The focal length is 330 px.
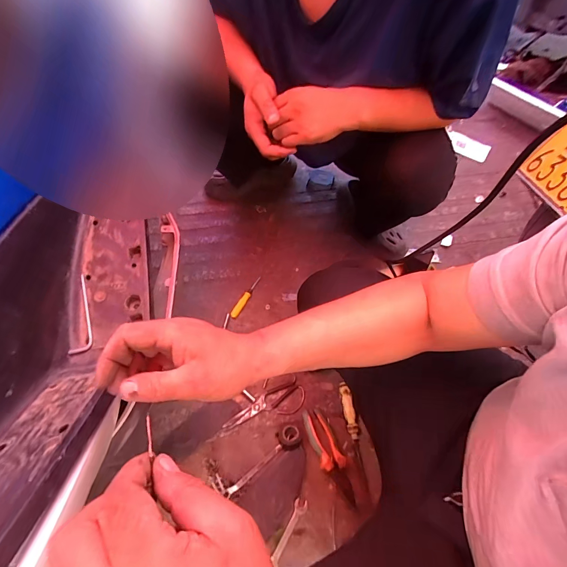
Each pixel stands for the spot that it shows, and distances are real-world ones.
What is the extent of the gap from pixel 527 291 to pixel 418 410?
0.266m

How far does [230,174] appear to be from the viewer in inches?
41.22

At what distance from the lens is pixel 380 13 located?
0.456 m

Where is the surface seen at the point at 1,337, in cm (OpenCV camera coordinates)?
(-31.8, 6.1, 37.2)

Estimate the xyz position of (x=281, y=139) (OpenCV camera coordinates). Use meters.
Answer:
(-0.004, -0.244, 0.559)

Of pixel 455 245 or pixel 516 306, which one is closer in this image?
pixel 516 306

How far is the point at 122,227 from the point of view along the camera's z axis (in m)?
0.565

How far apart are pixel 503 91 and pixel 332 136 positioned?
1.368 m

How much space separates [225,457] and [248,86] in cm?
73.4

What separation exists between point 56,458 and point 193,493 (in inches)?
5.03

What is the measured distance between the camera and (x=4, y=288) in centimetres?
40.0

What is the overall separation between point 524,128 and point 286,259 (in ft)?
4.345

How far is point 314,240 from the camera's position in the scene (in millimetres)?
1050

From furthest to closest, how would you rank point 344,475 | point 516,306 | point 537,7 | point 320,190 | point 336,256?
point 537,7, point 320,190, point 336,256, point 344,475, point 516,306

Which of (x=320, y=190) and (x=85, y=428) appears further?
(x=320, y=190)

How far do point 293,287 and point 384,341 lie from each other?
0.599 metres

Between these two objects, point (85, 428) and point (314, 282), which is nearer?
point (85, 428)

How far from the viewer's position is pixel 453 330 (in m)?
0.367

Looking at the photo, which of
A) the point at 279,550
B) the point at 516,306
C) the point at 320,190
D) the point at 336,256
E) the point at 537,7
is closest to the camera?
the point at 516,306

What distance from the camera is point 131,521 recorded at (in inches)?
6.65

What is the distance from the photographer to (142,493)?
18.5 centimetres

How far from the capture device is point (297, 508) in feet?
2.303

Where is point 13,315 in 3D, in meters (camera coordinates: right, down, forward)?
(-0.329, 0.038, 0.402)
